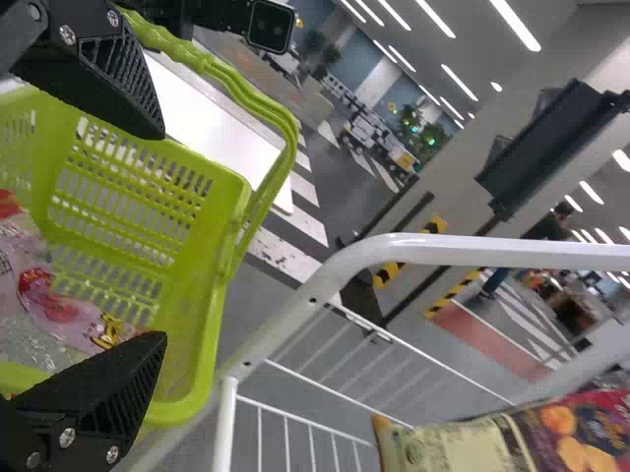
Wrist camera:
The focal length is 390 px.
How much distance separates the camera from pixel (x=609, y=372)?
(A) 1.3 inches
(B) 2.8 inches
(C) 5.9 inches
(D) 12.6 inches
D
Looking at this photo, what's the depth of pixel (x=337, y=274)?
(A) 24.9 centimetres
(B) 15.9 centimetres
A
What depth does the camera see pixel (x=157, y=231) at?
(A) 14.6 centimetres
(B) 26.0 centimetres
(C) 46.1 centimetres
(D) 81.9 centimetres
C
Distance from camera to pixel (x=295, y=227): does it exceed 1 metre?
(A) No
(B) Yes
B
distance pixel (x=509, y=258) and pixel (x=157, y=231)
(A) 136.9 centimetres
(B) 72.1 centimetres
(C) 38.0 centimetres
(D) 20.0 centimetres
C
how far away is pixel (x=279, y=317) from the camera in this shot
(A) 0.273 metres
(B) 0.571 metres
A
